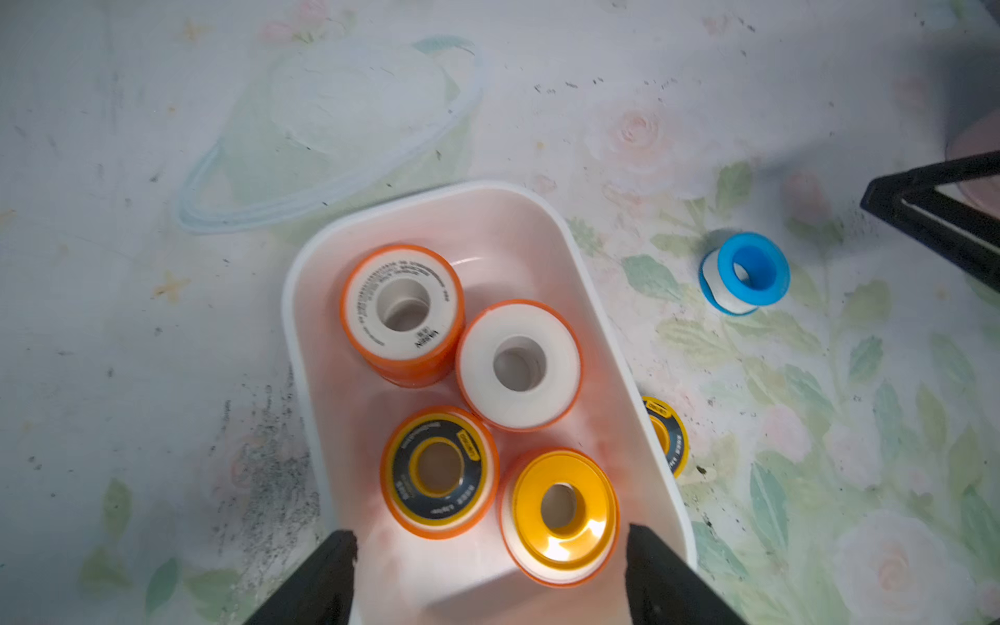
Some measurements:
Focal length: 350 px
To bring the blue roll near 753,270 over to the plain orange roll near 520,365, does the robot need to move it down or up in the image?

down

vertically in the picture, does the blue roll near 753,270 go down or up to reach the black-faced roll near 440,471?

down

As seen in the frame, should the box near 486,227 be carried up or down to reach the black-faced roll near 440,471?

down

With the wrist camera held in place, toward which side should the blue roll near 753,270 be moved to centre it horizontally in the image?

left

